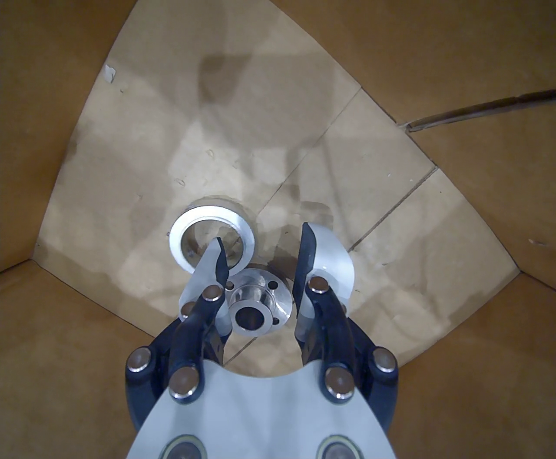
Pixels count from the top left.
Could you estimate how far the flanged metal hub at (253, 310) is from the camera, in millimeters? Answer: about 141 millimeters
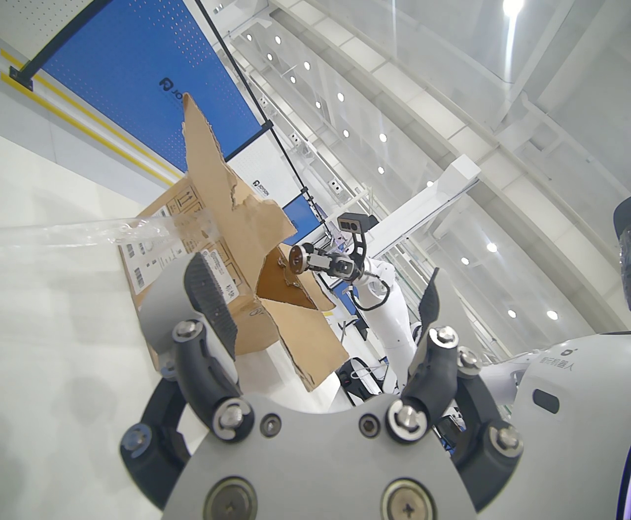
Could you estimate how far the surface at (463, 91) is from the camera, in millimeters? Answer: about 4315 millimeters
